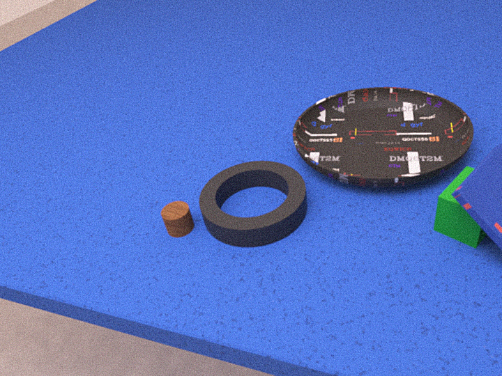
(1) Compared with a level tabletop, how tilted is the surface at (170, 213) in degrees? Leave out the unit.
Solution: 0
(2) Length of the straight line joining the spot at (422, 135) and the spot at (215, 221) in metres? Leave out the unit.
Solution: 0.268
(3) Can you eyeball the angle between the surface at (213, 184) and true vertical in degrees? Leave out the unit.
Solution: 90
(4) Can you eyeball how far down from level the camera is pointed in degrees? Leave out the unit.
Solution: 38
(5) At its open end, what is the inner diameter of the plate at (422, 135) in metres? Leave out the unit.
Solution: 0.189
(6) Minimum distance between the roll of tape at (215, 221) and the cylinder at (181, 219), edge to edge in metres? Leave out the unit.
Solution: 0.011
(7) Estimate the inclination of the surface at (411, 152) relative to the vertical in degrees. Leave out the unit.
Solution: 90
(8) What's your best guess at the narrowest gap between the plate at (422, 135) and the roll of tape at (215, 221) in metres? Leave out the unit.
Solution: 0.019
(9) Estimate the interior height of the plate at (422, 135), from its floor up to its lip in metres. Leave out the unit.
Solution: 0.021
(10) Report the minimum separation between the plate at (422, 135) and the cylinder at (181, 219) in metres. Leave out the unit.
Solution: 0.136
